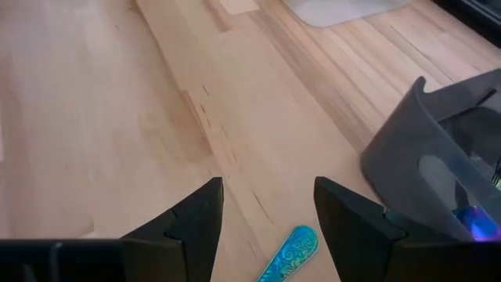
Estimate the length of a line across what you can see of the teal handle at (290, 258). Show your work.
Physical span: about 1.7 cm
Edge pixels: (278, 250), (300, 266)
Span in the image = sqrt((300 - 278)^2 + (266 - 250)^2) = 27 px
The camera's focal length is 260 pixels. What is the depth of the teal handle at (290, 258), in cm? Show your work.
Depth = focal length * physical span / span in the image = 260 * 1.7 / 27 = 16.4 cm
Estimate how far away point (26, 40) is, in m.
0.249
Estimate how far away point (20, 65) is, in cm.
23.2
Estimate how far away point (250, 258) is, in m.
0.170
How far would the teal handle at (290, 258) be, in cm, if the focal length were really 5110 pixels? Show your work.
Depth = focal length * physical span / span in the image = 5110 * 1.7 / 27 = 321.7 cm
